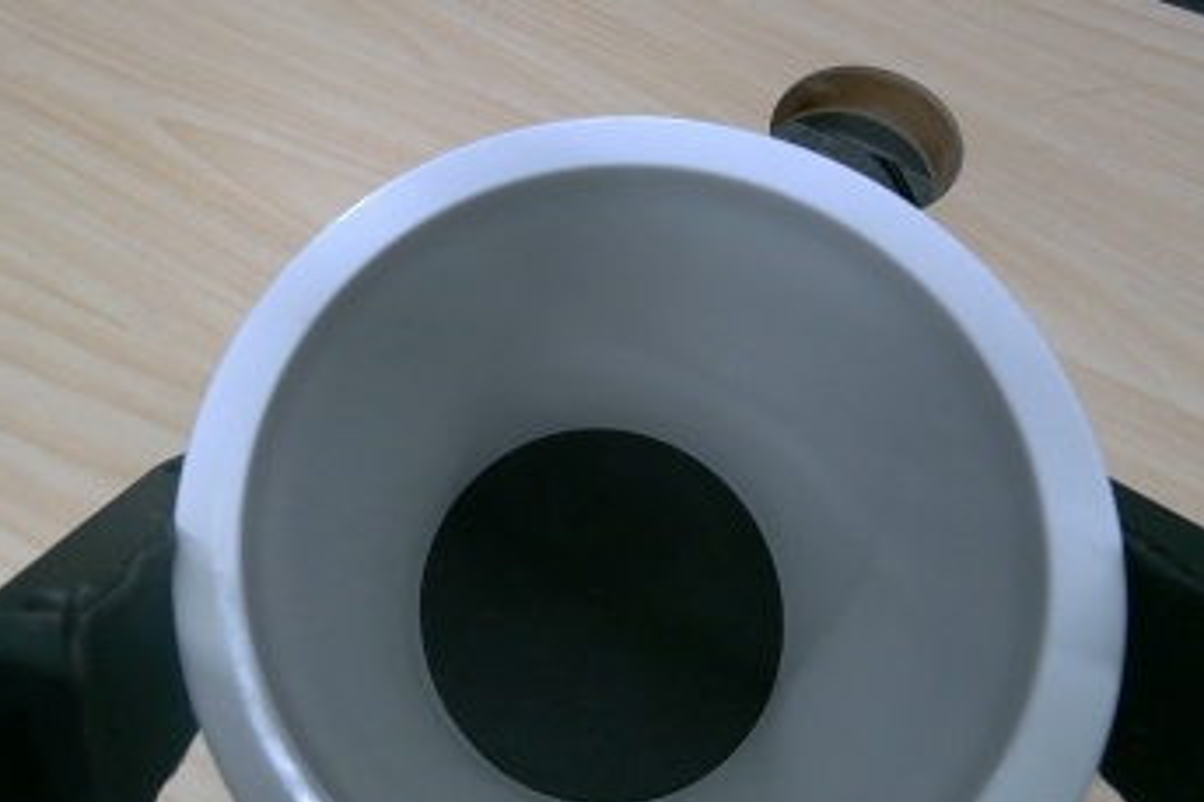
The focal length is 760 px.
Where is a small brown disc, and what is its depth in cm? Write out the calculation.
Position in the image: (866, 110)
Edge pixels: (793, 84), (960, 165)
Span in pixels = √((960 - 793)² + (165 - 84)²) = 186 px
Actual span ≈ 5.0 cm
Depth = focal length × actual span / span in pixels = 760 × 5.0 / 186 = 20.4 cm
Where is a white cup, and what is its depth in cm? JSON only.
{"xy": [645, 474], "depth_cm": 14.7}
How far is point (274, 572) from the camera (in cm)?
7.7
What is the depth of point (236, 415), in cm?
7.5
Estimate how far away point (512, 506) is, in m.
0.149
